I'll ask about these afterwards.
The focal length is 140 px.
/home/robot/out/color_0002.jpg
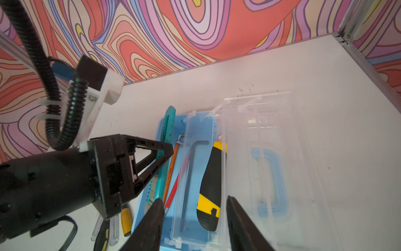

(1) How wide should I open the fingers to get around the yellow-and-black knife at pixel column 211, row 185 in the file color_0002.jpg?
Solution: Approx. 0.036 meters.
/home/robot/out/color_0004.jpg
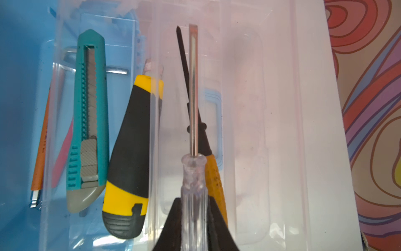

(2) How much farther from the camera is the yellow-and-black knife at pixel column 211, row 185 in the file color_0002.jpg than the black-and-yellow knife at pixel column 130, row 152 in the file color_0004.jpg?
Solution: 0.117 meters.
